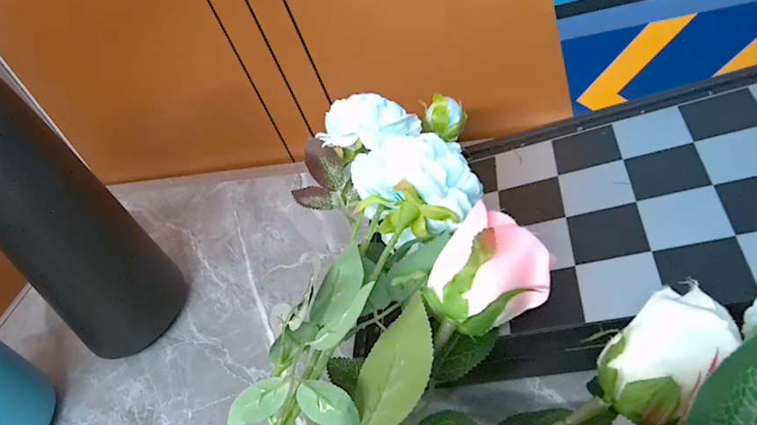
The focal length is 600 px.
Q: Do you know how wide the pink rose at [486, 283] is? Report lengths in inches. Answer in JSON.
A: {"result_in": 2.0}
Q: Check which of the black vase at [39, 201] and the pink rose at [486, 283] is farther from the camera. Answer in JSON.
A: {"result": "black vase"}
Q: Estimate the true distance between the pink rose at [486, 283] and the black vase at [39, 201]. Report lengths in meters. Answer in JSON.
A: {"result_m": 0.301}
